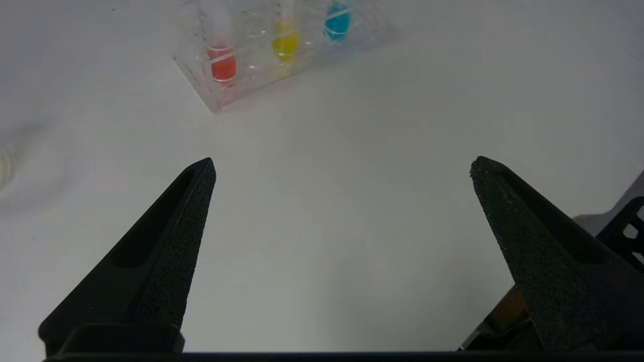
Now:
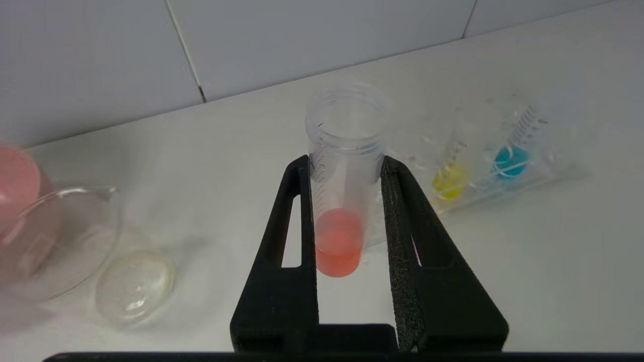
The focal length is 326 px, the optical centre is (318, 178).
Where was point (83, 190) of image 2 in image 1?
out of view
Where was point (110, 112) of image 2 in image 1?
out of view
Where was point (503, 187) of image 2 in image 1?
[340, 51]
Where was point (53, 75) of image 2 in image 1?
out of view
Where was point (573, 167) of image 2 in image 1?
[396, 33]
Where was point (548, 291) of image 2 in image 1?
[374, 126]
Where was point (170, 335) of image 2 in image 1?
[23, 215]
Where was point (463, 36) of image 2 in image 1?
out of view
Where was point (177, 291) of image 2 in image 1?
[21, 176]
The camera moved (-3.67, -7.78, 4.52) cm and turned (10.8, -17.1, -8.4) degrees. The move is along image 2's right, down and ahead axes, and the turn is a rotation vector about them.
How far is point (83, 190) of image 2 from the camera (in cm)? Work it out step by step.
Match in image 1: out of view, so can't triangulate
Depth by eye ≈ 35.5 cm
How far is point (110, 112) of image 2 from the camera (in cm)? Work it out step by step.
Match in image 1: out of view, so can't triangulate
Depth by eye ≈ 39.3 cm
